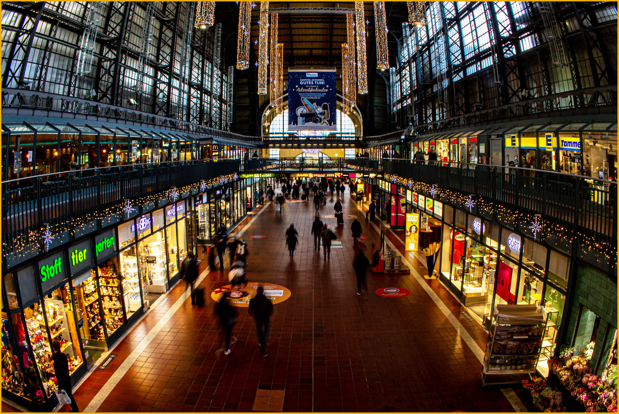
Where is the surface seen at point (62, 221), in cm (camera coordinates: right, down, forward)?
(-485, 28, 750)

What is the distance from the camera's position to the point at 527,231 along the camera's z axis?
794 cm

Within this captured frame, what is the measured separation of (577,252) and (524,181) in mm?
2194

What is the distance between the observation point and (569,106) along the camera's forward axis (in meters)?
14.2

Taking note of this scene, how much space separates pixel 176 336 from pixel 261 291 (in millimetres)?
2814

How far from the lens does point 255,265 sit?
1638 centimetres

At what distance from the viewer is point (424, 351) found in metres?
9.04

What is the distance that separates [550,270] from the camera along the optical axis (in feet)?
25.7

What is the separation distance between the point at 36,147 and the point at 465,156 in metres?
20.5

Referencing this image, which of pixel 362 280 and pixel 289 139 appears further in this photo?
pixel 289 139

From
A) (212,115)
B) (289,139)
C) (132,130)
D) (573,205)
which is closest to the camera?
(573,205)

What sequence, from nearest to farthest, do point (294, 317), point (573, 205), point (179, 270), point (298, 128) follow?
point (573, 205) → point (294, 317) → point (179, 270) → point (298, 128)

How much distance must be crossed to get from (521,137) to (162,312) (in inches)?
581

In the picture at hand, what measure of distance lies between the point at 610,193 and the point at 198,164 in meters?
15.0

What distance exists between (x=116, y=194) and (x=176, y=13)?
2302 centimetres

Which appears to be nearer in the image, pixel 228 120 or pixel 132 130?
pixel 132 130

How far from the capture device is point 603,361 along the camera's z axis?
609 cm

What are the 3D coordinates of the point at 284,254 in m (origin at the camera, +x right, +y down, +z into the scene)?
(-1.20, 2.26, 18.23)

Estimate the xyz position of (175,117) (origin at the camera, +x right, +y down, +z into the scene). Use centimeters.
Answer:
(-1125, -750, 3200)

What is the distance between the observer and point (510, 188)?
8609mm

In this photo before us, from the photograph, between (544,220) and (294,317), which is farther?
(294,317)

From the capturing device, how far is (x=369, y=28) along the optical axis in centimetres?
4472

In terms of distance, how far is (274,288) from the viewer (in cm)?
1341
